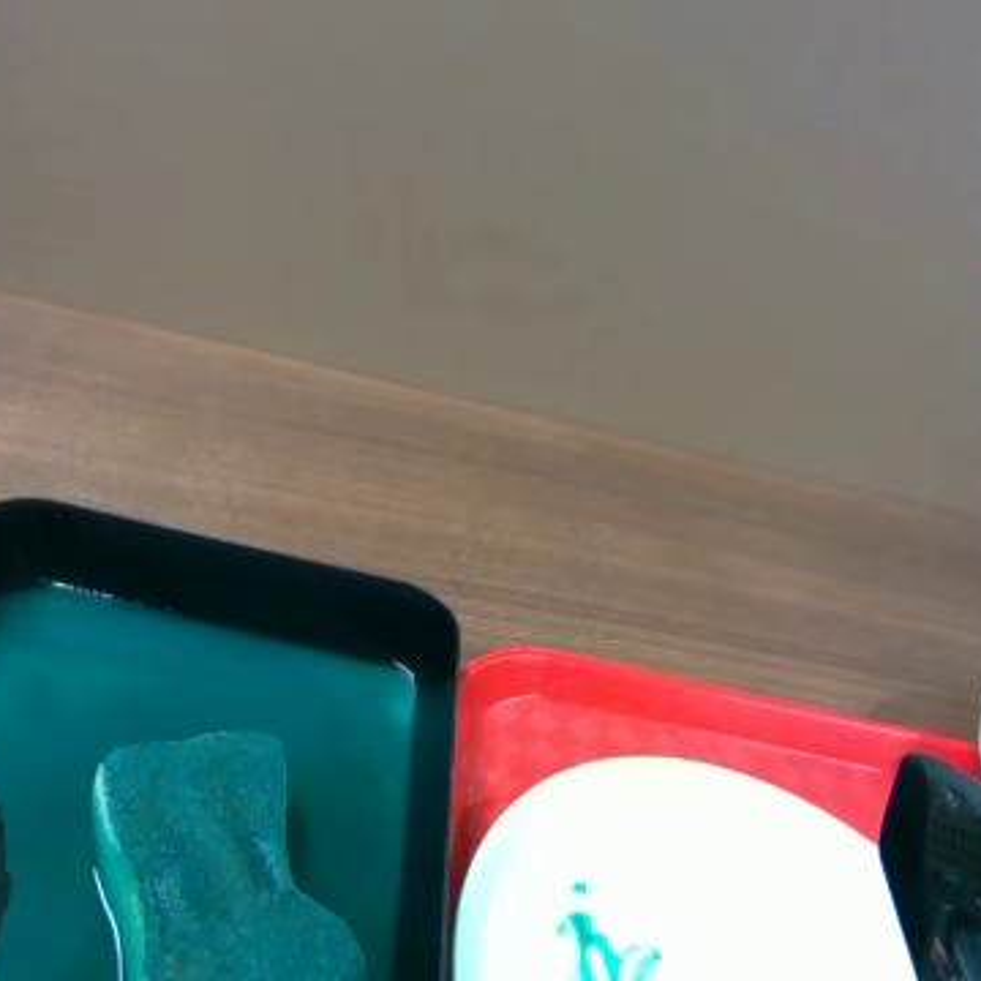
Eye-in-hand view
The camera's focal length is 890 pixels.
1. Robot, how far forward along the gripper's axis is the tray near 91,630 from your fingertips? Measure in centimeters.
Roughly 20.7cm ahead of the tips.
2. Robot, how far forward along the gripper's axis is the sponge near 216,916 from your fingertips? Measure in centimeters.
Roughly 8.4cm ahead of the tips.
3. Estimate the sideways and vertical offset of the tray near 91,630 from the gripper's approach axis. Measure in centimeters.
It's 13.5cm left and 12.3cm down.
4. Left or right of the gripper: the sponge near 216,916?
That's left.
